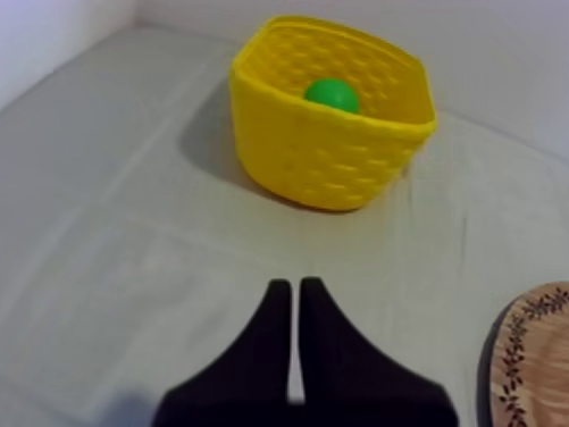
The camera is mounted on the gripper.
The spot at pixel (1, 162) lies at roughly 40 centimeters from the camera.
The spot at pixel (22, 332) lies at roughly 28 centimeters from the camera.
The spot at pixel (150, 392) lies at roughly 27 centimeters from the camera.
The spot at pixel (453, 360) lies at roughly 33 centimeters from the camera.
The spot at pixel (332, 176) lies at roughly 39 centimeters from the camera.
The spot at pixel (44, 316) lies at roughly 29 centimeters from the camera.
